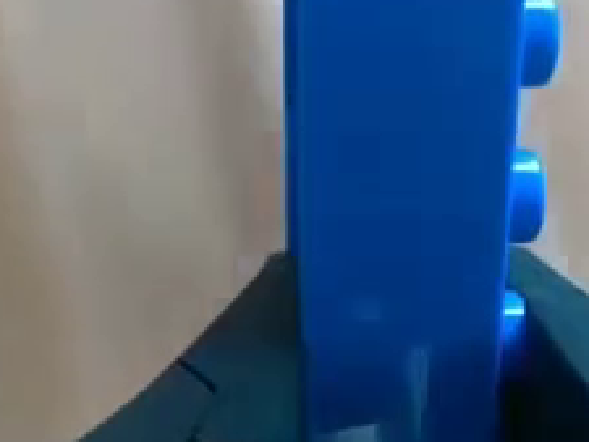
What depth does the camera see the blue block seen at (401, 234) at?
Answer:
7.8cm.
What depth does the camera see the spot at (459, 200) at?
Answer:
7.6cm.
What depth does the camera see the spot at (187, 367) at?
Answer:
7.6cm.
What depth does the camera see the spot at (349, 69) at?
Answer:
7.2cm.
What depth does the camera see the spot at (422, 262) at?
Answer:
7.8cm.
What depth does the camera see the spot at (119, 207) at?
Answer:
14.7cm.
